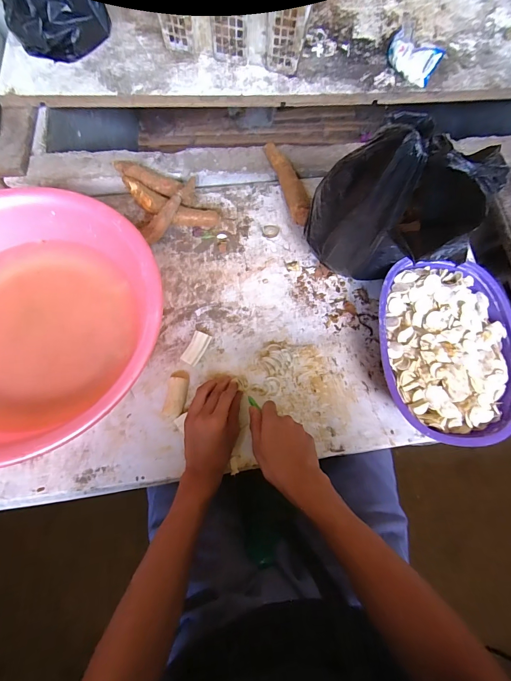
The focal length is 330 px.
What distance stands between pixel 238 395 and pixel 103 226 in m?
0.344

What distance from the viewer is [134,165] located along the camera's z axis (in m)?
0.650

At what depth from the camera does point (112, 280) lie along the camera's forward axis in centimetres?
57.5

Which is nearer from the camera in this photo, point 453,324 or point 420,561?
point 453,324

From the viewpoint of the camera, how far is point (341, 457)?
0.535 meters

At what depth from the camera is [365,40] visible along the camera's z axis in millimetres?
803

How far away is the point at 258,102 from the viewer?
728 millimetres

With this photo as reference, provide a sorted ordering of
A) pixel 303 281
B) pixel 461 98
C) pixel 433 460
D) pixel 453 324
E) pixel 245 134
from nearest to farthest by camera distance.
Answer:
pixel 453 324 < pixel 303 281 < pixel 461 98 < pixel 433 460 < pixel 245 134

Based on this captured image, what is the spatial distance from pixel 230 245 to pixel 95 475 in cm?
45.4

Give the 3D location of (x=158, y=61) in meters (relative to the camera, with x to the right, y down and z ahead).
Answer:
(-0.216, -0.621, 0.738)

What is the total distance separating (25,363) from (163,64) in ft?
2.290

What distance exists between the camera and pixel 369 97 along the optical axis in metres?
0.753

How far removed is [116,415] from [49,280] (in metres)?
0.274

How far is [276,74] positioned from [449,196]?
1.774ft

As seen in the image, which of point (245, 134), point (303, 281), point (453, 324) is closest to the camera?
point (453, 324)

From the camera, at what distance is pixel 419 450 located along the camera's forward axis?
108.6 cm

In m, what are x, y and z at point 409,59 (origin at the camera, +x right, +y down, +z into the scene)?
(0.340, -0.619, 0.732)

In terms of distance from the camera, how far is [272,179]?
2.317ft

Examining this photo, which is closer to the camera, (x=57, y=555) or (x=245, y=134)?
(x=57, y=555)

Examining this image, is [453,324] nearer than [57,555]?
Yes

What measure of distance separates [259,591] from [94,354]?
435mm

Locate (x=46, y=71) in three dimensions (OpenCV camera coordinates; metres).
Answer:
(-0.442, -0.568, 0.701)

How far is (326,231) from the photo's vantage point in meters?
0.530
